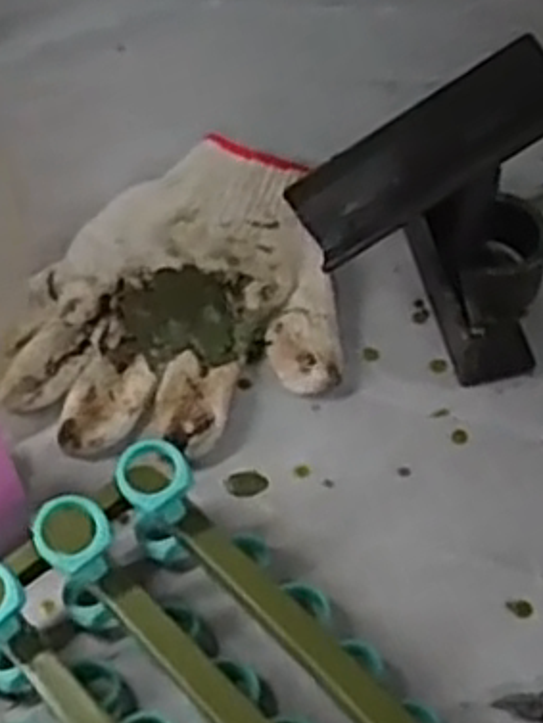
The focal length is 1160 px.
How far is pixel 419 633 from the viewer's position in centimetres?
47.3

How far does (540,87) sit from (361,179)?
92mm

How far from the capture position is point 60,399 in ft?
1.795

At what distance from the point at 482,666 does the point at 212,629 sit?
0.360 feet

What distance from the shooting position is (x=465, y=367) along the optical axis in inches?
21.61

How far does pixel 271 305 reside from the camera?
570 millimetres

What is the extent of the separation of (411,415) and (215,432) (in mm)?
93

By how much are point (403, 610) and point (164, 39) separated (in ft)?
1.347

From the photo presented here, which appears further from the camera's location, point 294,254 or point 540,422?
point 294,254

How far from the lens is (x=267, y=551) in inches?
19.38

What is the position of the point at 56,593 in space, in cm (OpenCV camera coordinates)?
(-8.8, 9.6, 49.4)

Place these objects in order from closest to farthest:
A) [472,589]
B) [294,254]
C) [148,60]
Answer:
[472,589] < [294,254] < [148,60]

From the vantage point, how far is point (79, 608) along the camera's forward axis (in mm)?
478

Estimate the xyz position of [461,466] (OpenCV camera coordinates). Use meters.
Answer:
(0.086, 0.048, 0.521)

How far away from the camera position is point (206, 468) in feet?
1.722

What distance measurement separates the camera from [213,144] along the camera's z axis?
61.7 cm

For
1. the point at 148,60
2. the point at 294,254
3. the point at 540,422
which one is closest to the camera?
the point at 540,422

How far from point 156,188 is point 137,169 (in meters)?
0.073

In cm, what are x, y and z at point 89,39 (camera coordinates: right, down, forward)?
(-11.3, -20.0, 72.5)

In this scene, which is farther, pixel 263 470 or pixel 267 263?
pixel 267 263

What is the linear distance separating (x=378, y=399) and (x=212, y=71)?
272 millimetres

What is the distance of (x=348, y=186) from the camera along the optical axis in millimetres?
539

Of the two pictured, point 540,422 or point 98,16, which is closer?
point 540,422
